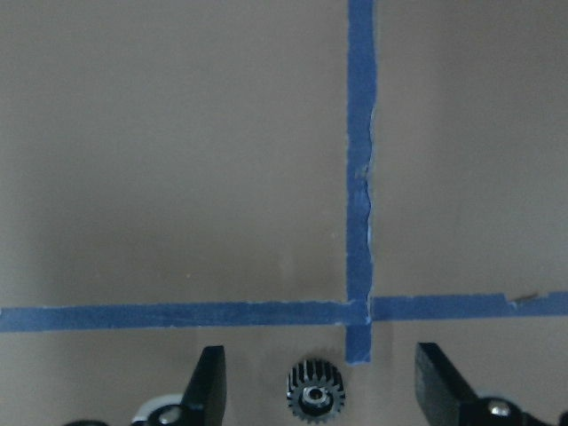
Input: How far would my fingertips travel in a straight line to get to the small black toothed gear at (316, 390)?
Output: 0.5 inches
